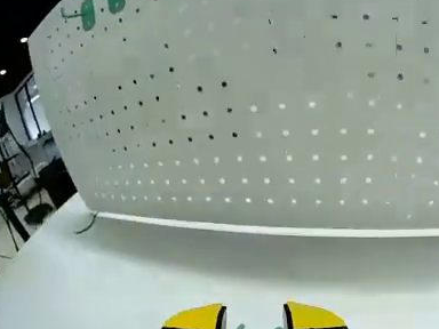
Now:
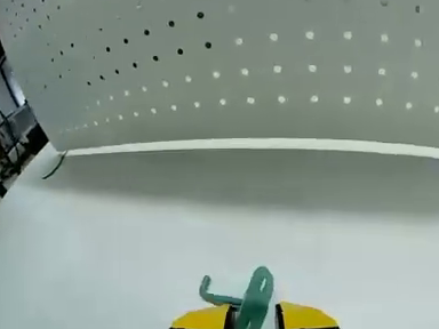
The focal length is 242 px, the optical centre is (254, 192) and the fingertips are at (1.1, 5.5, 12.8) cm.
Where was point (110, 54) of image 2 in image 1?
[148, 128]
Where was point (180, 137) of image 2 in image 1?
[201, 217]
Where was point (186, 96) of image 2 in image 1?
[212, 174]
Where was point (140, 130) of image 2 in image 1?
[167, 198]
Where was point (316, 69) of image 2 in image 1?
[318, 158]
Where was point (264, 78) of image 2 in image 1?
[277, 164]
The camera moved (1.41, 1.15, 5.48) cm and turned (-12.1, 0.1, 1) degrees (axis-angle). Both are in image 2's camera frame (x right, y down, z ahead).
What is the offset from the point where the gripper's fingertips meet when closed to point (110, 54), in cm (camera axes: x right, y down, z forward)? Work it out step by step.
Match in image 1: (148, 128)
Lens distortion: too large to triangulate
Estimated depth ≈ 17.4 cm
Right of the camera ≈ -13.9 cm
Down from the camera ≈ -13.3 cm
From the fingertips = (right, down, depth) − fingertips = (-13.9, -13.3, 17.4) − (1.1, 5.5, 12.8) = (-15.0, -18.8, 4.6) cm
If I closed now, would that point be between the fingertips? no
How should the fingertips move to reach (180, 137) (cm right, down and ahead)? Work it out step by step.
Match in image 1: (201, 217)
Lens distortion: too large to triangulate
Estimated depth ≈ 24.0 cm
Right of the camera ≈ -7.8 cm
Down from the camera ≈ -5.7 cm
From the fingertips = (right, down, depth) − fingertips = (-7.8, -5.7, 24.0) − (1.1, 5.5, 12.8) = (-8.9, -11.2, 11.2) cm
If I closed now, would that point be between the fingertips? no
